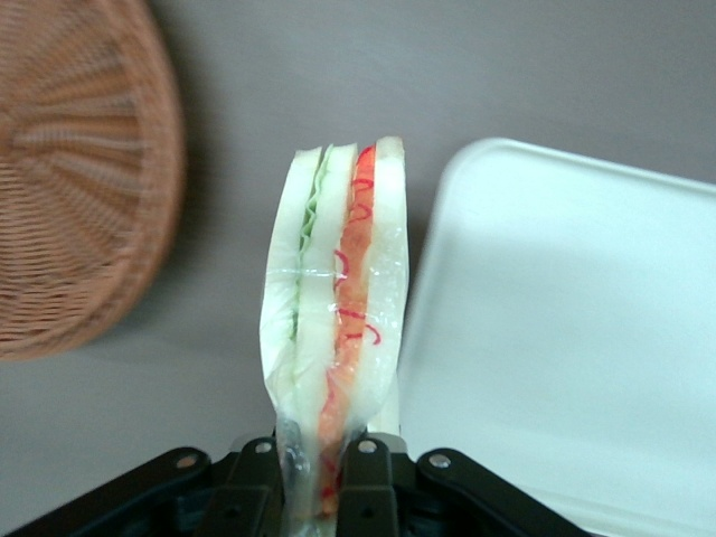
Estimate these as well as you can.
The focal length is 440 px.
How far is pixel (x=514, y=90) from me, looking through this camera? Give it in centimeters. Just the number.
26.4
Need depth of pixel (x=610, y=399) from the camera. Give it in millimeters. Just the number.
312
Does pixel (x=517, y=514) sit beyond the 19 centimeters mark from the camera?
no
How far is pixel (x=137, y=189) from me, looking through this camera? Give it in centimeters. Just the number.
28.6
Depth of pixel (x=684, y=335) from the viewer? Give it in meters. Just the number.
0.294
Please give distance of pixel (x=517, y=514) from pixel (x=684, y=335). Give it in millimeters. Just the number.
278
